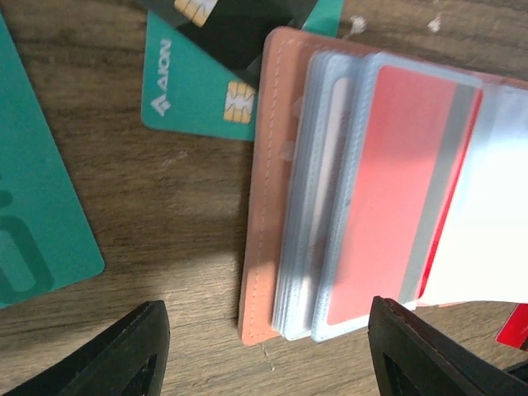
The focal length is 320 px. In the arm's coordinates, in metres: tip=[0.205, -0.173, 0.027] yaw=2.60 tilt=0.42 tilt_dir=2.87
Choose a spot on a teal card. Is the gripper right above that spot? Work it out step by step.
Teal card: at (48, 247)
Where the gripper would land: (250, 289)
Error right in the image ≈ -0.055 m
Error up in the image ≈ 0.025 m
Image right, in the arm's axes = (cos(yaw), sin(yaw)) = (cos(2.60), sin(2.60)) = (-0.857, 0.516)
Image up, in the arm's axes = (-sin(yaw), cos(yaw)) = (-0.516, -0.857)
Move = error right × image right + error up × image up = -0.055 × (-0.857, 0.516) + 0.025 × (-0.516, -0.857) = (0.034, -0.050) m
Target = tip + move = (0.205, -0.173) + (0.034, -0.050) = (0.239, -0.223) m
Distance to move = √(0.034² + (-0.050)²) = 0.060 m
Lined up (within 0.02 m)? 0.060 ≥ 0.02, so no
